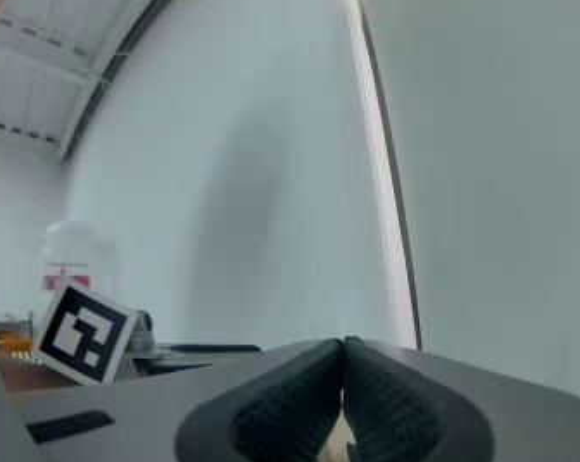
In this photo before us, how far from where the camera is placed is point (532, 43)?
0.29m

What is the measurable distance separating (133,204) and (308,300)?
0.83m

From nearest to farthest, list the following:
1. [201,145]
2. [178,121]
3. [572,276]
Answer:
1. [572,276]
2. [201,145]
3. [178,121]

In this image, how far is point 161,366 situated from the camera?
182 millimetres

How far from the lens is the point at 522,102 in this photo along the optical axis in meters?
0.31

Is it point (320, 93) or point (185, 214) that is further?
point (185, 214)

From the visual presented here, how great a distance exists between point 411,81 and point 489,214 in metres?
0.32

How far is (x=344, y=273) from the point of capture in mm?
336

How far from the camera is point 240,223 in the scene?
0.49m

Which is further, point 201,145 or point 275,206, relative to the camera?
point 201,145

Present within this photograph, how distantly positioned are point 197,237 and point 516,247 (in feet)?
2.03

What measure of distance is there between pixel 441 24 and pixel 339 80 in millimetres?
333

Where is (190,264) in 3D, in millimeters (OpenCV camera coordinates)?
(-227, 78, 595)

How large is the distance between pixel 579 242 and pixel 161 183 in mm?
987

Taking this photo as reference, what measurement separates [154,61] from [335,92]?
1241mm

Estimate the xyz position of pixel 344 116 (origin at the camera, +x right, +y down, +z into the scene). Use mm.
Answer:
(78, -173, 362)

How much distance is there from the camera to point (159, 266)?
70.8cm

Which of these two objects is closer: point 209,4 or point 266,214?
point 266,214

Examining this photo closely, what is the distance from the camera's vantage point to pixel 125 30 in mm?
1476

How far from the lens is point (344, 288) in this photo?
335mm

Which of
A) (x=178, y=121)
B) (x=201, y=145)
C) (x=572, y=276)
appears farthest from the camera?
(x=178, y=121)

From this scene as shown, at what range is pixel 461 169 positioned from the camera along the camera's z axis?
38.1 cm

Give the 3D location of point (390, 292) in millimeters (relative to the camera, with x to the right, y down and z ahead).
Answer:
(163, 104, 402)
